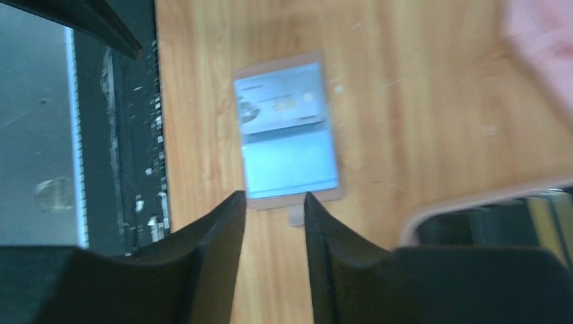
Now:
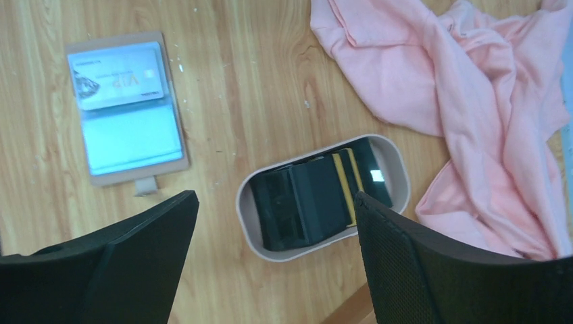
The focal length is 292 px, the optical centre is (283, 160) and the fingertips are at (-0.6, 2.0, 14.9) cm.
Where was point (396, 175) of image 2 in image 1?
out of view
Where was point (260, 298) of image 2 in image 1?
out of view
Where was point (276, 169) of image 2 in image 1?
[453, 211]
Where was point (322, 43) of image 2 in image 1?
[521, 53]
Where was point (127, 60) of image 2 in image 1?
[287, 83]
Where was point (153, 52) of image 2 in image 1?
[312, 75]
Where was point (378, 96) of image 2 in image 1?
out of view
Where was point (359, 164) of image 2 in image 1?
out of view
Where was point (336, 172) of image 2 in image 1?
[533, 222]
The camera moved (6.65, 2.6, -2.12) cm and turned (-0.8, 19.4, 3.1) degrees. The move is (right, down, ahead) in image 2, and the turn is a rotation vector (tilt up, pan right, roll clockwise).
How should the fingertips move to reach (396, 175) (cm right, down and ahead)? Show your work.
In image 1: out of view, so can't triangulate
Depth ≈ 33.9 cm
Right of the camera = (x - centre x) * depth / focal length = (396 - 283) * 33.9 / 292 = 13.1 cm
Down from the camera = (y - centre y) * depth / focal length = (175 - 160) * 33.9 / 292 = 1.7 cm
Offset = (right, down, depth) - fingertips = (13.1, 1.7, 33.9) - (-0.6, 2.0, 14.9) = (13.7, -0.3, 19.0) cm
Between the fingers? no
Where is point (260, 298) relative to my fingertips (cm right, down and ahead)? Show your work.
In image 1: out of view, so can't triangulate
Depth ≈ 34.4 cm
Right of the camera ≈ -2.8 cm
Down from the camera ≈ 16.5 cm
Offset = (right, down, depth) - fingertips = (-2.8, 16.5, 34.4) - (-0.6, 2.0, 14.9) = (-2.2, 14.5, 19.5) cm
Between the fingers? no
